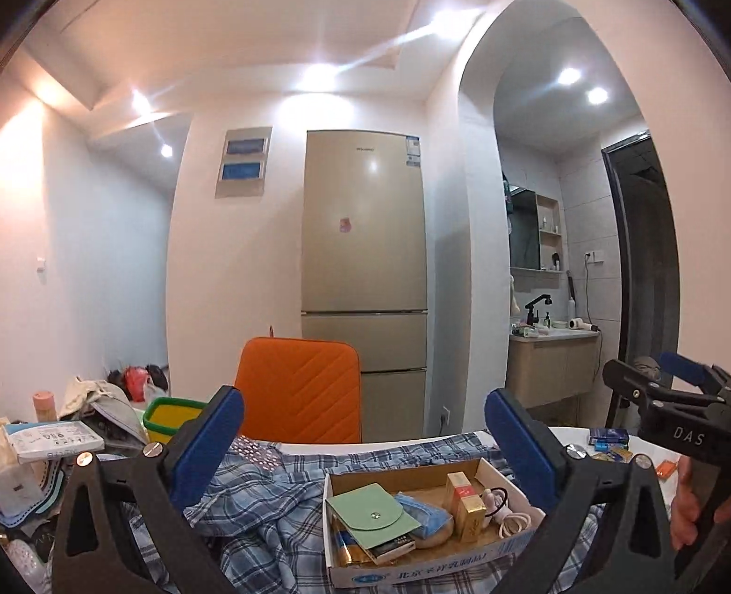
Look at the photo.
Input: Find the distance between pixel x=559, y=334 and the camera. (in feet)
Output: Around 4.6 ft.
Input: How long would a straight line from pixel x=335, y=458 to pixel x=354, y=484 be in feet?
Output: Looks like 0.4 ft.
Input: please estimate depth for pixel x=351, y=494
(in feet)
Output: Around 0.9 ft.
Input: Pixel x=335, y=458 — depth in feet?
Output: Its depth is about 1.5 ft.
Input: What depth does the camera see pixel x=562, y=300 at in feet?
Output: Roughly 6.1 ft.
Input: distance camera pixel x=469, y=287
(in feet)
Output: Estimated at 4.3 ft.
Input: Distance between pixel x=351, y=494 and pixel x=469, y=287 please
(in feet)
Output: Somewhere around 3.9 ft.
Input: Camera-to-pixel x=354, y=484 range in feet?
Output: That's 1.1 ft.
